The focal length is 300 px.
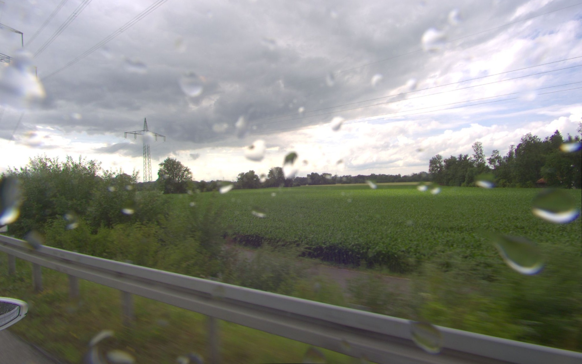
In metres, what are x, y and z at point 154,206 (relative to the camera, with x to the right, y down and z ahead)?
(-6.41, 0.86, 13.90)

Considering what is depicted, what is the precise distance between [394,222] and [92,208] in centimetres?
2849

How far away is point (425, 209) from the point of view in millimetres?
46260

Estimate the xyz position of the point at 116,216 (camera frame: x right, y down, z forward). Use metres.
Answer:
(-7.78, 1.24, 13.22)

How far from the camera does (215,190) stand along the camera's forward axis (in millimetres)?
10677

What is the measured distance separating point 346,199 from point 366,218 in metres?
41.2

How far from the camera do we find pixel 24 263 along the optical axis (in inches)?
202

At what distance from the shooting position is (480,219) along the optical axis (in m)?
32.2

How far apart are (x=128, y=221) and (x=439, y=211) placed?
133 ft

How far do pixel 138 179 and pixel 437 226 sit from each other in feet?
87.0

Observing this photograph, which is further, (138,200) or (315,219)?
(315,219)

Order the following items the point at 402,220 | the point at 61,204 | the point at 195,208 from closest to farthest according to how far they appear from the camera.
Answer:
the point at 195,208
the point at 61,204
the point at 402,220

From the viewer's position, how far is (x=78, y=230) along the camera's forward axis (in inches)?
411

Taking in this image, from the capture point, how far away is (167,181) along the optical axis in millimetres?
15273

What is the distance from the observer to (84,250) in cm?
1063

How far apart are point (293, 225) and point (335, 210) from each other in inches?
588

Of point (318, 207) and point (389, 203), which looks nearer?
point (318, 207)

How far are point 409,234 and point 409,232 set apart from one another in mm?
86

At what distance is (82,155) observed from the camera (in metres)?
18.1

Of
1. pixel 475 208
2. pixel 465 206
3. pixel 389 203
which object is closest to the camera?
pixel 475 208

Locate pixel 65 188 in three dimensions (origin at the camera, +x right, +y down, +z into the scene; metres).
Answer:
(-10.76, 0.04, 14.15)

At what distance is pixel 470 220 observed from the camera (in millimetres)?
32399

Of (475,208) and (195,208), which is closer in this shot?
(195,208)
